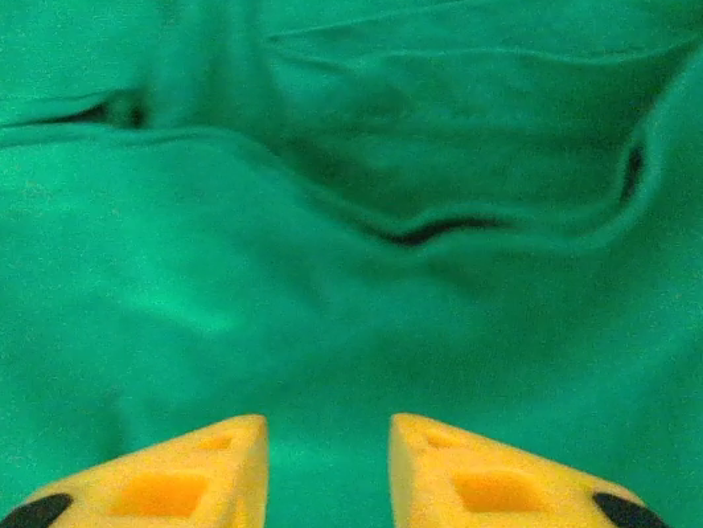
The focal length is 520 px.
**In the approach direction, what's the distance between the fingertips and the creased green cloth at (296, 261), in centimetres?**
5.1 cm.

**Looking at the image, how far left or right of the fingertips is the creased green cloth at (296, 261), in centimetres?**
Left by 0.9 cm.

